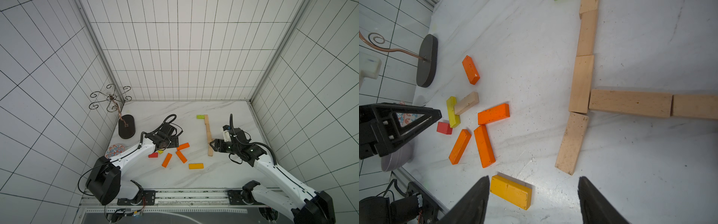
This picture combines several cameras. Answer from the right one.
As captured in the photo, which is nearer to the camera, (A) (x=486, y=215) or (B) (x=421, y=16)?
(A) (x=486, y=215)

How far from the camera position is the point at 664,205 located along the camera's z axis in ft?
0.495

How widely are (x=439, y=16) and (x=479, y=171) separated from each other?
670 millimetres

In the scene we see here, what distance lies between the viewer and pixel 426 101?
1.621 ft

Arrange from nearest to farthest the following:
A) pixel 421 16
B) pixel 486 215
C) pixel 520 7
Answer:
pixel 486 215 → pixel 520 7 → pixel 421 16

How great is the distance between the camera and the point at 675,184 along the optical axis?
0.149 meters

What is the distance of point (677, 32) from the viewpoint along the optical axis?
16.9 cm

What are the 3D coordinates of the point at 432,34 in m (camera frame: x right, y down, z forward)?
(-0.459, -0.330, 0.569)

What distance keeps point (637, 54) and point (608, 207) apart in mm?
211

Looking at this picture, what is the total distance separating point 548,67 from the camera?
0.256 meters

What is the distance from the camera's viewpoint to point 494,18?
365 millimetres

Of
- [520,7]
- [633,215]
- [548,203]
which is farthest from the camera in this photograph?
[520,7]

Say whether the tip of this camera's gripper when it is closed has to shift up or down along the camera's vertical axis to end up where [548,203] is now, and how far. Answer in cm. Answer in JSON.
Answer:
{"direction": "down", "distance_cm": 9.6}

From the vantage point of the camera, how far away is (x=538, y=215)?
8.65 inches

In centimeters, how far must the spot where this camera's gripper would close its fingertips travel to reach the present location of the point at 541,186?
15.0

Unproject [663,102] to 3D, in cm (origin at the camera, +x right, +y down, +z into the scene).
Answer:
(16.2, -1.1, 15.5)

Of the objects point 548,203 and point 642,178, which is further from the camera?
point 548,203

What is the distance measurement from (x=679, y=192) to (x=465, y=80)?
485mm

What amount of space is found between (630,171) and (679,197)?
4.9 cm

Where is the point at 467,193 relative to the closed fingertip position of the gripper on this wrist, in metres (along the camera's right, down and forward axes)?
(-0.041, -0.004, -0.018)

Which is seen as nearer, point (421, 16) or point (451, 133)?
point (451, 133)

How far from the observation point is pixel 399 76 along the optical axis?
546 mm

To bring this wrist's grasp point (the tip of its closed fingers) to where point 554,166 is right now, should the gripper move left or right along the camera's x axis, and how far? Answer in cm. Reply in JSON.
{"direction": "right", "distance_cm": 3.6}

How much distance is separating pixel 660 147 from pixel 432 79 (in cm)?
67.0

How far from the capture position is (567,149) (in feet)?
0.658

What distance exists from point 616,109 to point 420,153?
0.621m

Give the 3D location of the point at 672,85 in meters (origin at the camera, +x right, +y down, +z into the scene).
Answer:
(0.183, -0.033, 0.164)
